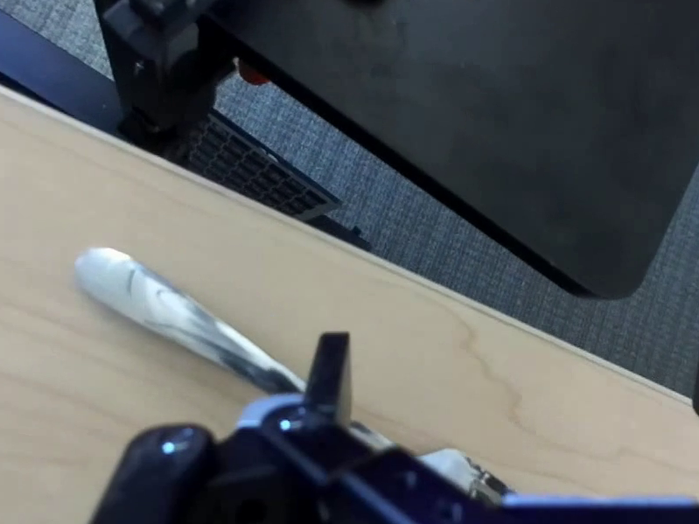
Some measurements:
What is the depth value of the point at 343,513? Somewhere near 3.6 in.
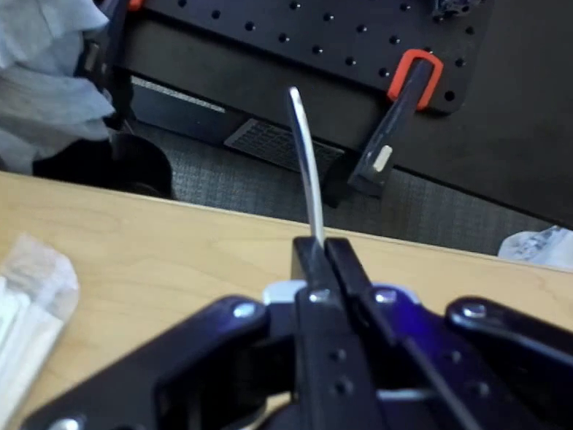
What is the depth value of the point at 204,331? Somewhere near 4.4 in.
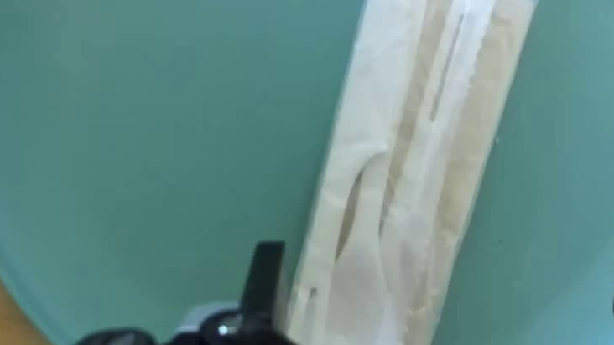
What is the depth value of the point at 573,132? Somewhere near 8.4 in.
